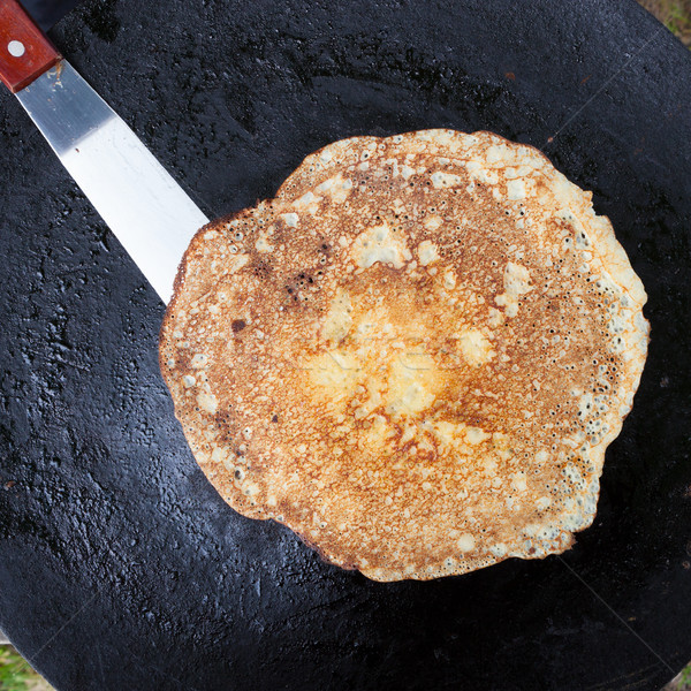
**Question:** Camera distance of the crepe?
[A] 31.2 cm [B] 57.2 cm
**Answer:** [A]

**Question:** Determine whether the crepe is narrower than 50 cm.
[A] No [B] Yes
**Answer:** [B]

